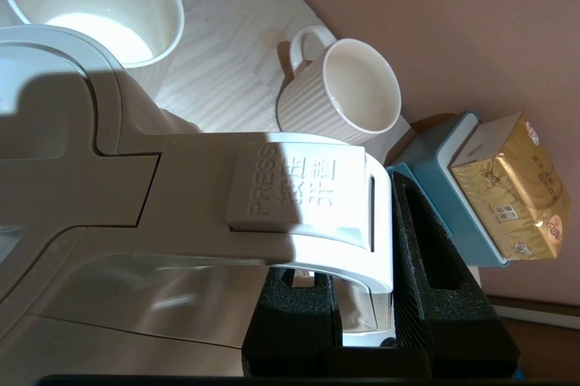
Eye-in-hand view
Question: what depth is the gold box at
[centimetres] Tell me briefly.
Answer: Maybe 34.1 cm.

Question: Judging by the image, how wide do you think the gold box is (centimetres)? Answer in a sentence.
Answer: It's about 9.8 cm across.

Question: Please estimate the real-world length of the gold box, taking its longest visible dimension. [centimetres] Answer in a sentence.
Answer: It's about 16.5 cm long.

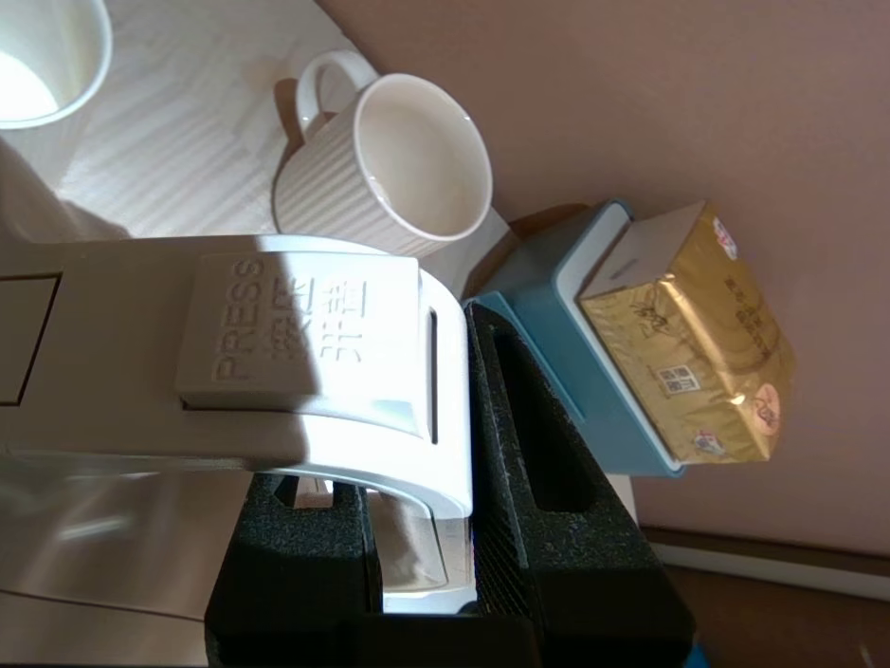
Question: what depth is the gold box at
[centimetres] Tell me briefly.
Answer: Maybe 34.1 cm.

